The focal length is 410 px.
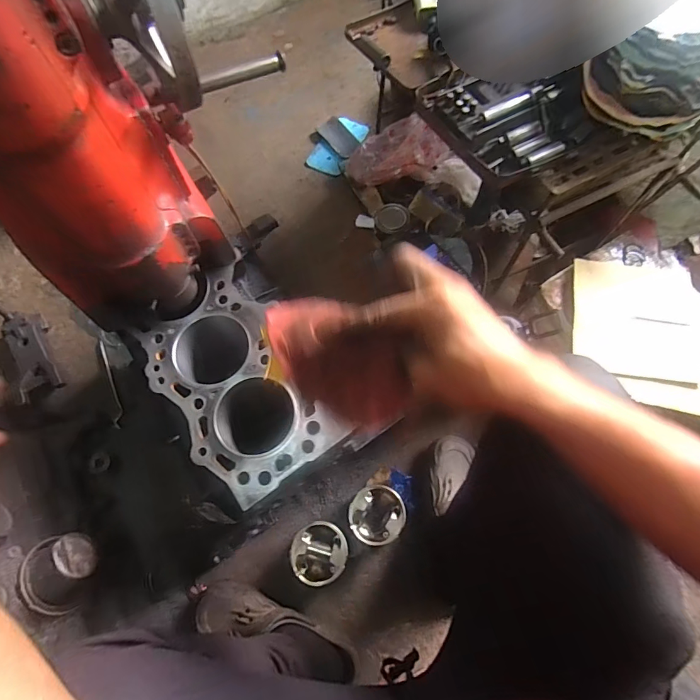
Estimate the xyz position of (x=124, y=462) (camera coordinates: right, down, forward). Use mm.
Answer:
(-415, 208, 760)

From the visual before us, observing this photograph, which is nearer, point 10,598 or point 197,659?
point 197,659

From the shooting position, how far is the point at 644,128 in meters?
0.555

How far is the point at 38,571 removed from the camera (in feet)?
1.764

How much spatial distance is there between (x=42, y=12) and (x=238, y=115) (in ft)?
3.162

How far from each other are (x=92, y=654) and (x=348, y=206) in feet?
2.948

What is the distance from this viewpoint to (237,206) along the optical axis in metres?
0.984

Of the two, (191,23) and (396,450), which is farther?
(191,23)

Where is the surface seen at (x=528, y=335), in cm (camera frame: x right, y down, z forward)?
(25.1, -2.1, 58.0)

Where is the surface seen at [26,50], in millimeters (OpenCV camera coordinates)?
(-191, -177, 244)

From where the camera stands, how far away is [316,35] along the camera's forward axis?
1.241m

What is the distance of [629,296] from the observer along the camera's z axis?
2.296ft

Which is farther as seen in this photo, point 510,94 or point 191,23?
point 191,23

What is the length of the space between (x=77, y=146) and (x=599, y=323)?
727 millimetres

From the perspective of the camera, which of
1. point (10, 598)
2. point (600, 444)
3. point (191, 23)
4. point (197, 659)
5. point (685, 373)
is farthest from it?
point (191, 23)

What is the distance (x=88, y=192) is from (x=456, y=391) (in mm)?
324

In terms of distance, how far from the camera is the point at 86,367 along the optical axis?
0.866 metres

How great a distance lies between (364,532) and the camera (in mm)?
699

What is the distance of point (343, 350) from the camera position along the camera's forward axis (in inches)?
12.16

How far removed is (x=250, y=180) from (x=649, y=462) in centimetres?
100.1

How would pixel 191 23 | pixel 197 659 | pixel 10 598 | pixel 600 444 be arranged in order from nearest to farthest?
pixel 600 444
pixel 197 659
pixel 10 598
pixel 191 23

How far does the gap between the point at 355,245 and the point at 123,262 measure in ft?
1.979

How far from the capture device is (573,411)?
0.260 m
